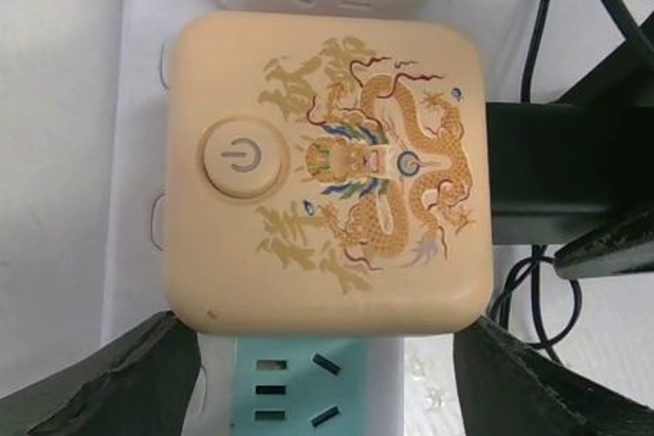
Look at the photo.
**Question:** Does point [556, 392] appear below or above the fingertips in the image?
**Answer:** below

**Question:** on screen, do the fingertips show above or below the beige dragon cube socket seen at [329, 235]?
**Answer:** below

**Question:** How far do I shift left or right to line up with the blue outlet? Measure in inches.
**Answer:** left: 0.2

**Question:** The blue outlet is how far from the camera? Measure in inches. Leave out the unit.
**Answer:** 6.3

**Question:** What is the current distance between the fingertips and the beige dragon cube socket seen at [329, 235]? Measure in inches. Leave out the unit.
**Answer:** 1.7

